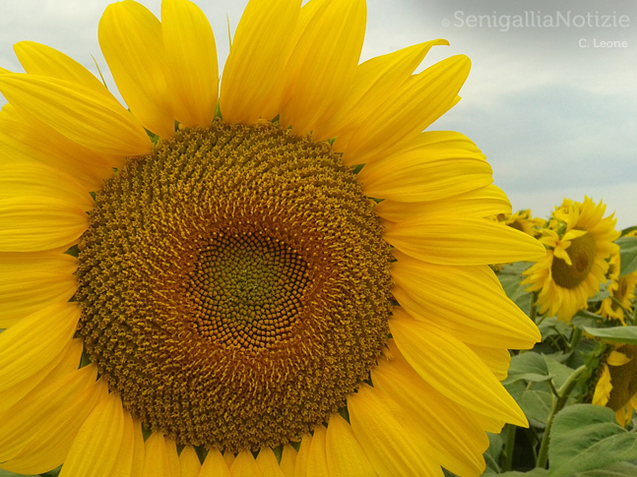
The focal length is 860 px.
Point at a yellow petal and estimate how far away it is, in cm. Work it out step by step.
Position in the image: (462, 242)
Opposite edges: (383, 234), (544, 250)
Size in pixels = √((544 - 383)² + (250 - 234)²) = 162 px
Actual size ≈ 7.0 cm
Distance = focal length × actual size / size in pixels = 860 × 7.0 / 162 = 37.2 cm
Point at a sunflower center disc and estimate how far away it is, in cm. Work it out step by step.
Position in the image: (232, 286)
Opposite edges: (218, 446), (250, 127)
Size in pixels = √((250 - 218)² + (446 - 127)²) = 321 px
Actual size ≈ 13.9 cm
Distance = focal length × actual size / size in pixels = 860 × 13.9 / 321 = 37.2 cm
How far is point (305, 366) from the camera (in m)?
0.376
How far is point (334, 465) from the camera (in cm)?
37.9
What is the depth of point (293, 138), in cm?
37.6
